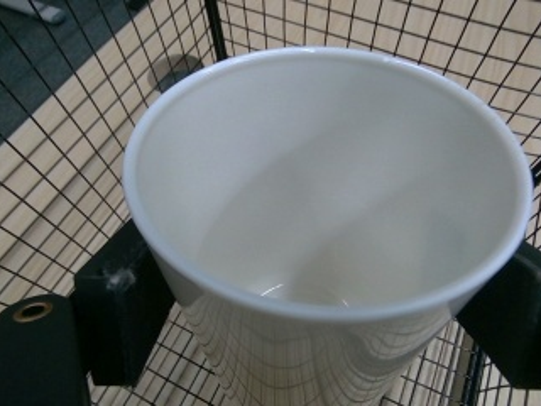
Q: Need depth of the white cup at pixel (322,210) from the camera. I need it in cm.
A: 11.4 centimetres.
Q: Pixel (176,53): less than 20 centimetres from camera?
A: No.
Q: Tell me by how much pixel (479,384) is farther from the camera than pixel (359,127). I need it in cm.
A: 9.0 centimetres.
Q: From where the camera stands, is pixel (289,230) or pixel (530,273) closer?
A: Pixel (530,273).
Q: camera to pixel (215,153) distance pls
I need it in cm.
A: 8.9 centimetres.
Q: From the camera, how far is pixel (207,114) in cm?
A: 8.2 centimetres.
